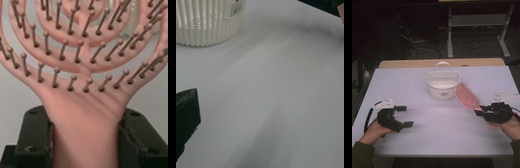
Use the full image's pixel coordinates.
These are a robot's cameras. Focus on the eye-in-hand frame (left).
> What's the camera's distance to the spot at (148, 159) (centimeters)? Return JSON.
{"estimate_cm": 7.1}
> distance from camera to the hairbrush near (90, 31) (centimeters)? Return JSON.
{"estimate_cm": 8.5}
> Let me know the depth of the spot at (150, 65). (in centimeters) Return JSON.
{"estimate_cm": 8.8}
